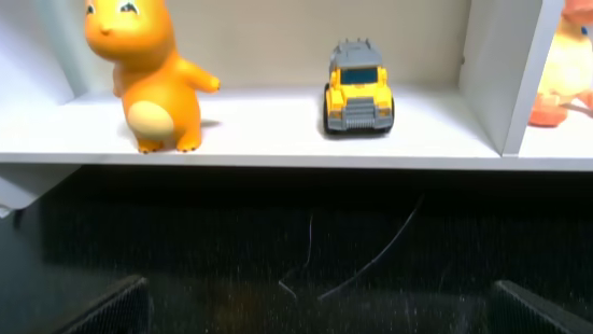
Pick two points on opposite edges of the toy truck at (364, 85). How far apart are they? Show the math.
True size ≈ 5.5 cm
Edge pixels: (325, 87), (387, 85)
Size in the image = √((387 − 325)² + (87 − 85)²) = 62 px
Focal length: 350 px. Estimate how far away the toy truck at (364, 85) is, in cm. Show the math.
Depth = focal length × true size / size in the image = 350 × 5.5 / 62 = 31.0 cm
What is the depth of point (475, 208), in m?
0.38
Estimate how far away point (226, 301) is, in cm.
29.5
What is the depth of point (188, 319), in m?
0.28
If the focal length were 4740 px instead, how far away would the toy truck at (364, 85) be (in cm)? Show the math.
Depth = focal length × true size / size in the image = 4740 × 5.5 / 62 = 420.5 cm
